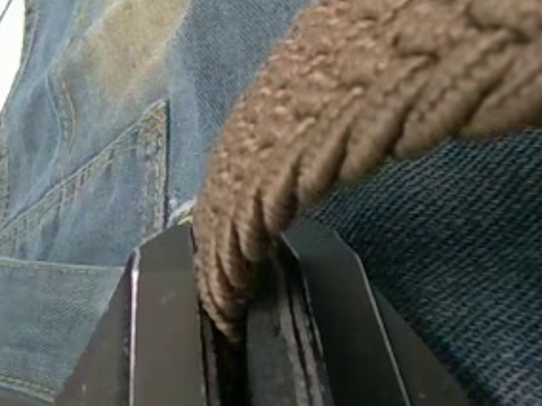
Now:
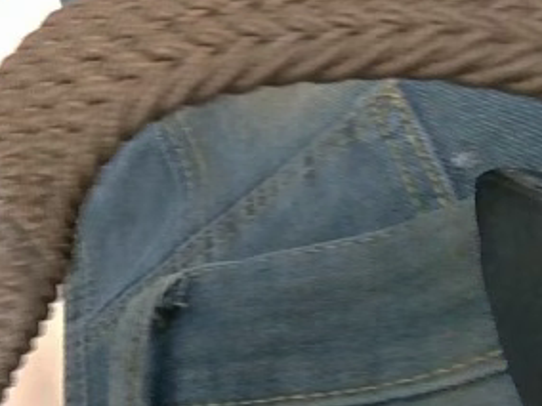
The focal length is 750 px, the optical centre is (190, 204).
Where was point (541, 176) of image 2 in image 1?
on the gripper
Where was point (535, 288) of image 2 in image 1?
on the gripper
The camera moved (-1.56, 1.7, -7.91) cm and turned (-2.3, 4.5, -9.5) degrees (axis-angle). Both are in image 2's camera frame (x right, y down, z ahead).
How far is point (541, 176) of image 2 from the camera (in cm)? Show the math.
Match in image 1: it moves with the camera, so can't triangulate
Depth: about 9.1 cm
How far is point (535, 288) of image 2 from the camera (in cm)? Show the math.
Match in image 1: it moves with the camera, so can't triangulate
Depth: about 8.6 cm
